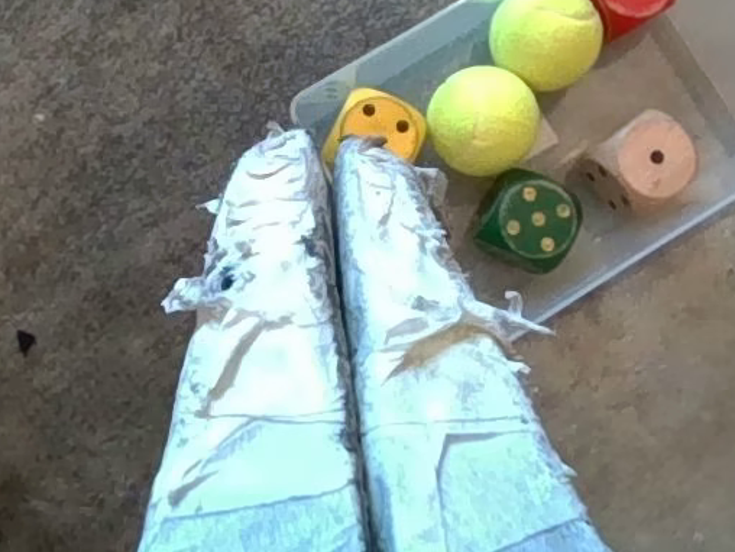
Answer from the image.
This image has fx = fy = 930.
1. Supposing the image were spun a quarter turn four times, would the yellow die near (398, 116) lie to the left or right of the dark green die near (527, 225)?
A: left
B: right
A
2. If the robot visits the dark green die near (527, 225) first and then the yellow die near (398, 116), which way does it travel between them, right or left?
A: left
B: right
A
3. In a coordinate system for this image where y increases upward, would the yellow die near (398, 116) get a higher y value than the dark green die near (527, 225)?
A: yes
B: no
A
